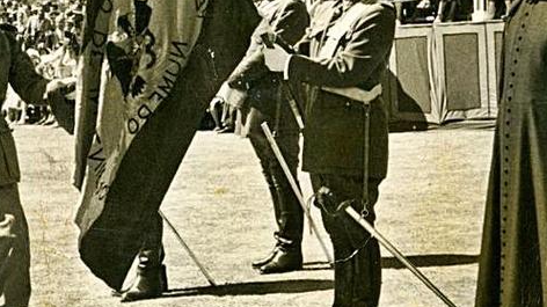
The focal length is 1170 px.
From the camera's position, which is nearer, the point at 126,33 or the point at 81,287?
the point at 126,33

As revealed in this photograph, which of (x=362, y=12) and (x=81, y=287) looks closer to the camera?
(x=362, y=12)

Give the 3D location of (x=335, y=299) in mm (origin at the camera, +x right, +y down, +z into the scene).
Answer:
(261, 615, 4953)

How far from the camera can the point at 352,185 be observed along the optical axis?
16.0 feet

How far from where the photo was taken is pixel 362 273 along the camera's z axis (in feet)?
15.8

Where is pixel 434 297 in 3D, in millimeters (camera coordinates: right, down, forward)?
(783, 700, 5732)

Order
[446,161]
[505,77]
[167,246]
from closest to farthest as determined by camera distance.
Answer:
[505,77] < [167,246] < [446,161]

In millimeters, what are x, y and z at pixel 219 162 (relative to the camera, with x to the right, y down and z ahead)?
(-483, 83, 10460)

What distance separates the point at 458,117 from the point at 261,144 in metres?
5.19

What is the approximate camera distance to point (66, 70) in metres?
7.58

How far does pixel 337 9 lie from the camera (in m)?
4.95

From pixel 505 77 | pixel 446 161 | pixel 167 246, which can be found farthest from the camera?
pixel 446 161

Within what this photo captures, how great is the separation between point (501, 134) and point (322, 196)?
89cm

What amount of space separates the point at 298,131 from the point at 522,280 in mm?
2622

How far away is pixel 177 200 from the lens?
27.9ft

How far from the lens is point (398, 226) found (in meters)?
7.44

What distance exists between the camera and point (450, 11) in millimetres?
11482

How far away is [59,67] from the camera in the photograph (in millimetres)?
7384

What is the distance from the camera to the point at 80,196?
5.01 m

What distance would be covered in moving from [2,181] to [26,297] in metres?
0.49

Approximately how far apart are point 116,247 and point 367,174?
1.11 metres

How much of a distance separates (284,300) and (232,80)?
3.89ft
